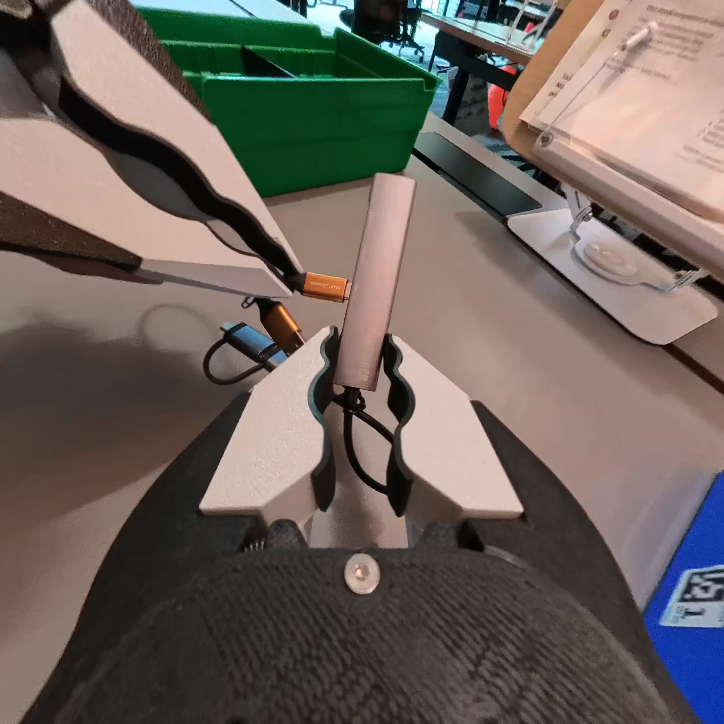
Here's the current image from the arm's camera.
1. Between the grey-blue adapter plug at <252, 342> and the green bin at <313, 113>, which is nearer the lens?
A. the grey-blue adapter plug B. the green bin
A. the grey-blue adapter plug
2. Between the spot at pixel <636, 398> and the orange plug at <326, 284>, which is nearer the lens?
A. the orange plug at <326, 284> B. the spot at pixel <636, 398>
A. the orange plug at <326, 284>
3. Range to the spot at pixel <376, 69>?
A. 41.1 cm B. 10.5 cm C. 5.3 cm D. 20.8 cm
A. 41.1 cm
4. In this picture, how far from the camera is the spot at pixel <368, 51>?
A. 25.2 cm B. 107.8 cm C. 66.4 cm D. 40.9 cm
D. 40.9 cm
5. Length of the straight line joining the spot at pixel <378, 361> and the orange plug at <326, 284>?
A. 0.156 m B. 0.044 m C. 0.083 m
B. 0.044 m
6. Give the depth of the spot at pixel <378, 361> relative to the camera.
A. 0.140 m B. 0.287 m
A. 0.140 m
